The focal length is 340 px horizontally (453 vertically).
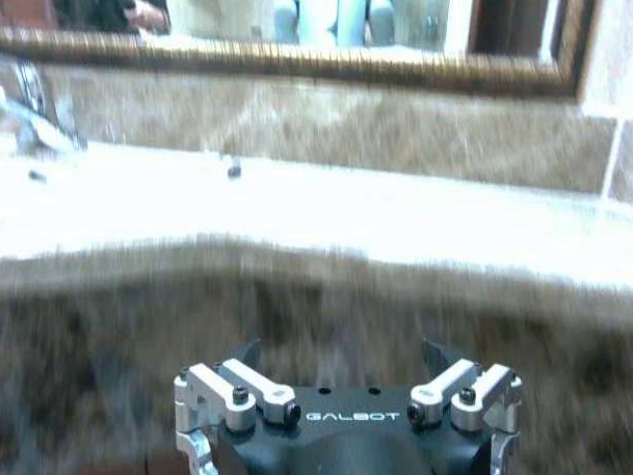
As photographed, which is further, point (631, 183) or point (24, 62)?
point (24, 62)

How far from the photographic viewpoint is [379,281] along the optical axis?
0.33 m

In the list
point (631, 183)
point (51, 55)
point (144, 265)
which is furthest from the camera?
point (51, 55)

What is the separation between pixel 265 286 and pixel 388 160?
15.62 inches

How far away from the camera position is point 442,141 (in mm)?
642

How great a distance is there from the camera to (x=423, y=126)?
2.119ft

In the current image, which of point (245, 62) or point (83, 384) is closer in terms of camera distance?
point (83, 384)

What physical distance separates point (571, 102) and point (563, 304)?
43.2 cm

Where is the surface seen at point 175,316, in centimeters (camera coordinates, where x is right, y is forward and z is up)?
(-14.8, 35.7, -6.2)

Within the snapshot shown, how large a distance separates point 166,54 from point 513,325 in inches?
28.95

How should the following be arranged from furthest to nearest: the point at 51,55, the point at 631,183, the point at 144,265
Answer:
the point at 51,55 > the point at 631,183 > the point at 144,265

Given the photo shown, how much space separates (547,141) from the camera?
23.73 inches

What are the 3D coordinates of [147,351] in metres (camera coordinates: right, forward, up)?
(-0.179, 0.361, -0.091)

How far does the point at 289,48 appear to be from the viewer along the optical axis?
0.66 meters

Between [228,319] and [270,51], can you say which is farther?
[270,51]

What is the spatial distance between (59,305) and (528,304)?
434 millimetres

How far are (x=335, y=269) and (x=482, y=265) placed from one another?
141 millimetres

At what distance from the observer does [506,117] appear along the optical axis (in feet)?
2.01

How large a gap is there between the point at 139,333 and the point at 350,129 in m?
0.47

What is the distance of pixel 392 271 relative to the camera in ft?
1.07

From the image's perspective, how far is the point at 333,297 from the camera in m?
0.35

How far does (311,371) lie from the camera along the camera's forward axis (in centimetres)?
37.4

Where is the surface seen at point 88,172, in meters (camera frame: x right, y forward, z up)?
(-0.379, 0.569, 0.082)
